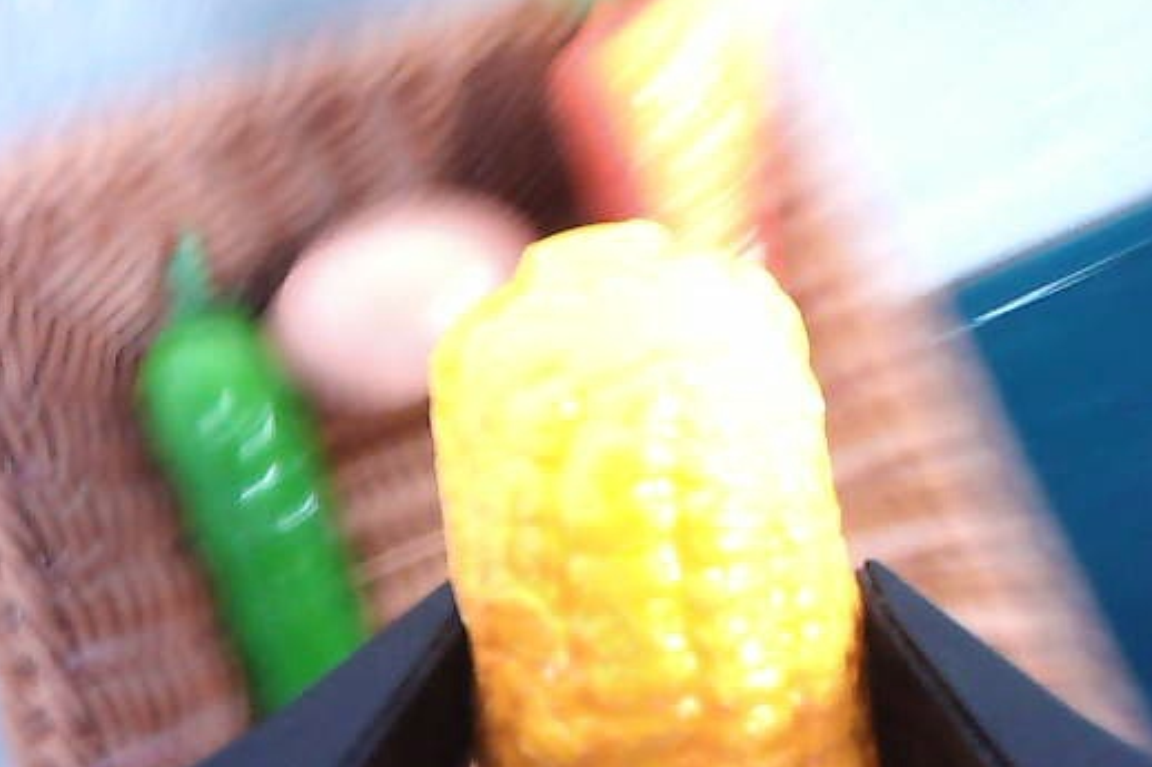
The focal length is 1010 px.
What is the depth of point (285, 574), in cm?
21.9
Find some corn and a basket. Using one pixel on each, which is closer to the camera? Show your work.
Corn: at (648, 550), depth ≈ 9.1 cm
Basket: at (83, 483), depth ≈ 21.3 cm
Depths: 9.1 < 21.3
Closer: corn
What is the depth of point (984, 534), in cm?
21.2
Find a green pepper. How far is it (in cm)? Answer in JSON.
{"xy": [247, 483], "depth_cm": 21.9}
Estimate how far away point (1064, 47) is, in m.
0.313
